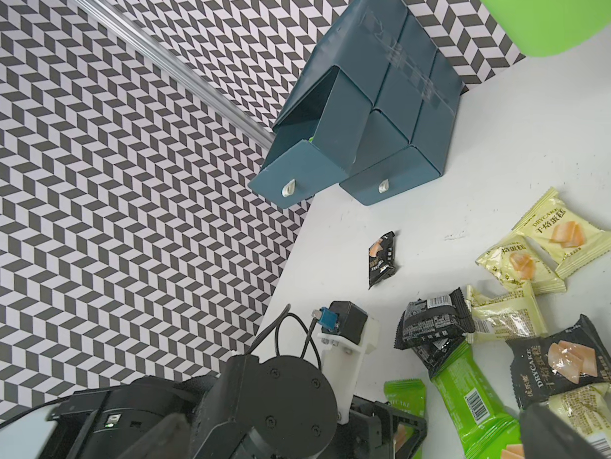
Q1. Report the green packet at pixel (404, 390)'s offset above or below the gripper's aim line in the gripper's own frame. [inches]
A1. Down by 8.6 in

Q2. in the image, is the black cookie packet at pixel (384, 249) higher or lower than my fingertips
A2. Higher

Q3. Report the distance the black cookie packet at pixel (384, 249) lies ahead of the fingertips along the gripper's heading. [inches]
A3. Roughly 15.0 in

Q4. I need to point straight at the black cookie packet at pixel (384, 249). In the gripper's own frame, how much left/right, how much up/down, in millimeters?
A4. Right by 75 mm, down by 164 mm

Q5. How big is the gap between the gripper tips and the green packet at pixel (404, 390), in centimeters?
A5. Roughly 29.9 cm

